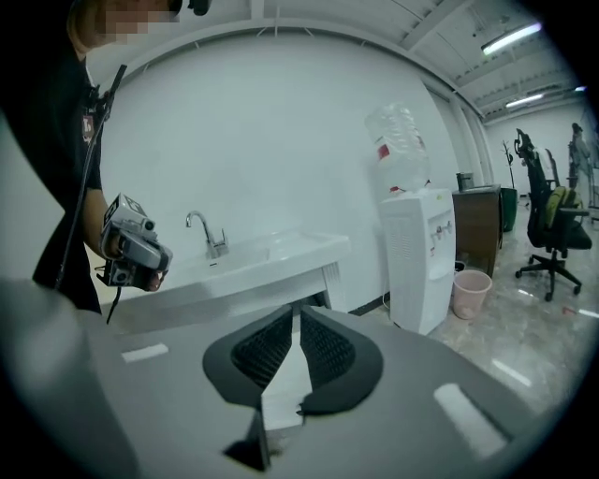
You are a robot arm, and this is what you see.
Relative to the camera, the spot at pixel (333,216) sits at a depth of 34.4 inches.
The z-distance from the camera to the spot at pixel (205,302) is 12.3 inches.
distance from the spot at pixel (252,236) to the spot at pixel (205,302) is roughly 20.4 inches
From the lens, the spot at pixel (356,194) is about 34.8 inches away.
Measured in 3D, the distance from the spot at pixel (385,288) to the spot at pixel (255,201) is 46.1 inches.
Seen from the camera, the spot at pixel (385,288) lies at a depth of 39.6 inches.
